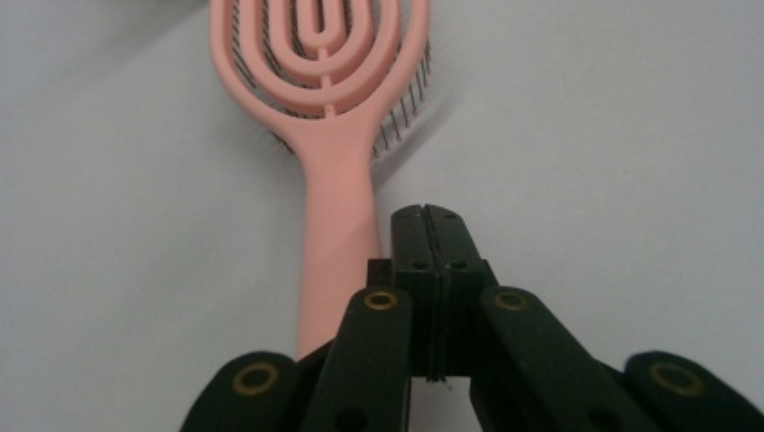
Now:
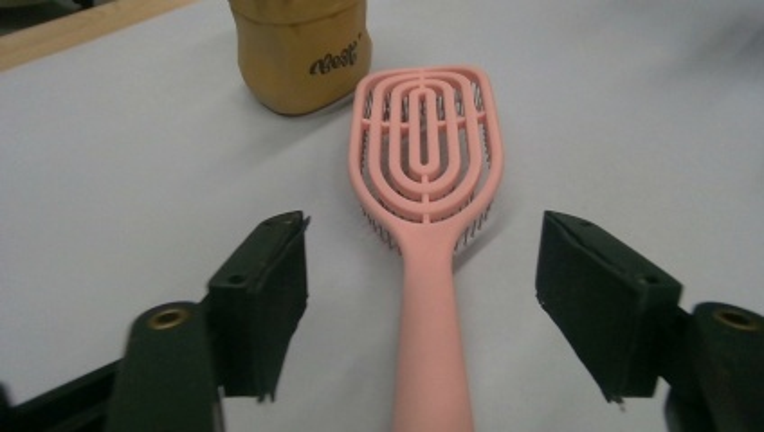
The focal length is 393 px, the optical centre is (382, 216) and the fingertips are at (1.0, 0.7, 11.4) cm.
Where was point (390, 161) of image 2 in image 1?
[271, 34]
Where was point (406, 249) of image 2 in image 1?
[304, 158]
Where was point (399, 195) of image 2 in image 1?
[287, 82]
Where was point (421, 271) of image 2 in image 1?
[325, 186]
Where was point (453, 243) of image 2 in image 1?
[369, 141]
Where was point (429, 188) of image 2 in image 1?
[329, 65]
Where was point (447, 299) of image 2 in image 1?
[364, 222]
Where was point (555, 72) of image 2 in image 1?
out of view
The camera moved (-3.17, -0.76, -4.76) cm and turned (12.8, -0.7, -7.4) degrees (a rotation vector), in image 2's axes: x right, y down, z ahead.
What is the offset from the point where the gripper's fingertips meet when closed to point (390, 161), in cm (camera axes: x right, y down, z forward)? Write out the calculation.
Match in image 1: (271, 34)
Lens distortion: small
Without the rotation = (271, 34) rotated by (-12.8, 0.7, 7.4) degrees = (301, 121)
Shift in x = 301 − 390 = -89 px
Pixels from centre = 301 − 382 = -81 px
Depth = (focal length × move right − pixels from centre × move ahead) ÷ shift = (393 × (-3.17) − (-81) × (-4.76)) ÷ (-89) = (-1245.81 − 385.56) ÷ (-89) = -1631.37 ÷ (-89) = 18.3 cm
Right of the camera = (x − centre x) × depth ÷ focal length = (390 − 382) × 18.3 ÷ 393 = 0.4 cm
Down from the camera = (y − centre y) × depth ÷ focal length = (161 − 216) × 18.3 ÷ 393 = -2.6 cm
From the fingertips = (right, down, depth) − fingertips = (0.4, -2.6, 18.3) − (1.0, 0.7, 11.4) = (-0.6, -3.3, 6.9) cm
Between the fingers? no
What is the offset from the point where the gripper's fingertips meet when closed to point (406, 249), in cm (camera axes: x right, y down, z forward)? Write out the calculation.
Match in image 1: (304, 158)
Lens distortion: small
Without the rotation = (304, 158) rotated by (-12.8, 0.7, 7.4) degrees = (312, 237)
Shift in x = 312 − 406 = -94 px
Pixels from centre = 312 − 382 = -70 px
Depth = (focal length × move right − pixels from centre × move ahead) ÷ shift = (393 × (-3.17) − (-70) × (-4.76)) ÷ (-94) = (-1245.81 − 333.2) ÷ (-94) = -1579.01 ÷ (-94) = 16.8 cm
Right of the camera = (x − centre x) × depth ÷ focal length = (406 − 382) × 16.8 ÷ 393 = 1.0 cm
Down from the camera = (y − centre y) × depth ÷ focal length = (249 − 216) × 16.8 ÷ 393 = 1.4 cm
From the fingertips = (right, down, depth) − fingertips = (1.0, 1.4, 16.8) − (1.0, 0.7, 11.4) = (0.0, 0.7, 5.4) cm
Between the fingers? no
